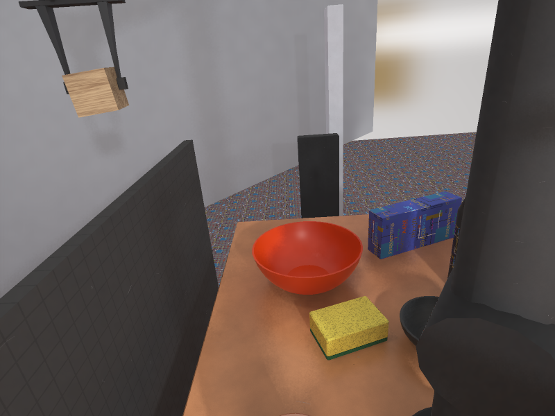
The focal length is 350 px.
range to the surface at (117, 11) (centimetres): 216
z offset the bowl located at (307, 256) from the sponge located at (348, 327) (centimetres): 22
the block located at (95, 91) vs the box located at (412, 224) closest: block
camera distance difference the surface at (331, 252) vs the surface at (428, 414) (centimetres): 32
